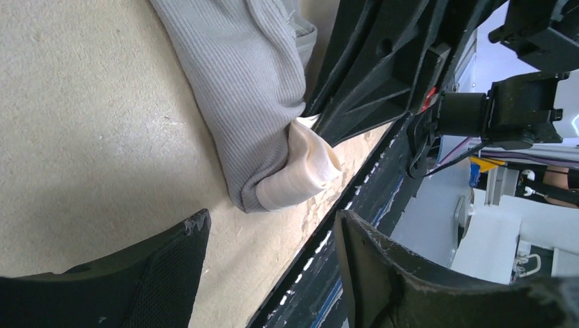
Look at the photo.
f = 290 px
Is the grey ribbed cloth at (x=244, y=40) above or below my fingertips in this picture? above
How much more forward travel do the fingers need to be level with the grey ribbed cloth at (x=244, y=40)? ~6.2 centimetres
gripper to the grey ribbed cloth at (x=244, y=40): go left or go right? left
